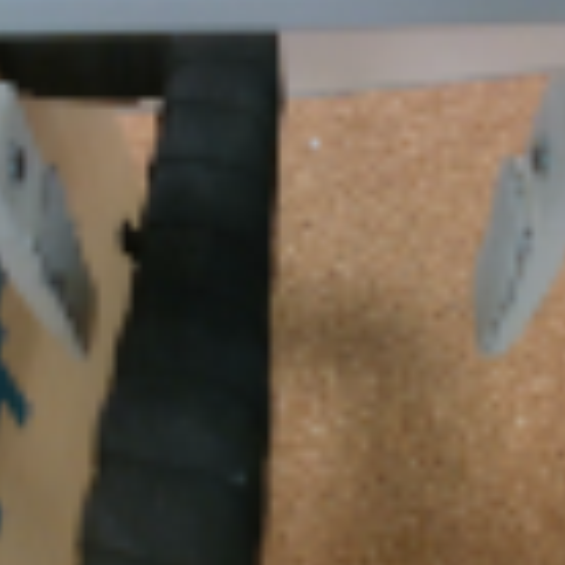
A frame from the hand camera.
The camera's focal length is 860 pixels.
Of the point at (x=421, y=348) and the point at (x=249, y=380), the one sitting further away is the point at (x=421, y=348).
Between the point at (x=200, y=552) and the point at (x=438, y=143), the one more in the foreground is the point at (x=200, y=552).
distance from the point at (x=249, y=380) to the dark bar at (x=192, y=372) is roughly 1.0 cm
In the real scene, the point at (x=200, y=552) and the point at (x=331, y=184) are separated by 29.3 cm, point to point.
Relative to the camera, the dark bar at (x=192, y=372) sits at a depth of 15.0 cm.
